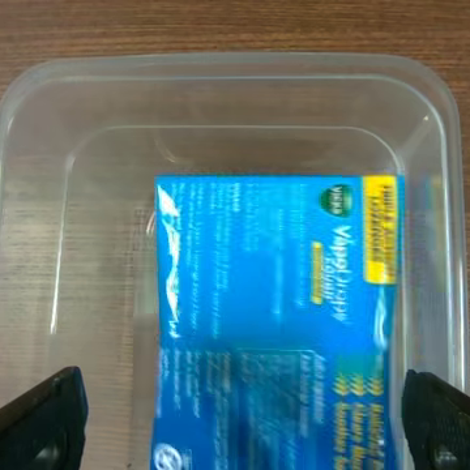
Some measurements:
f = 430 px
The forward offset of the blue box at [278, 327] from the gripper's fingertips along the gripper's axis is 4 cm.
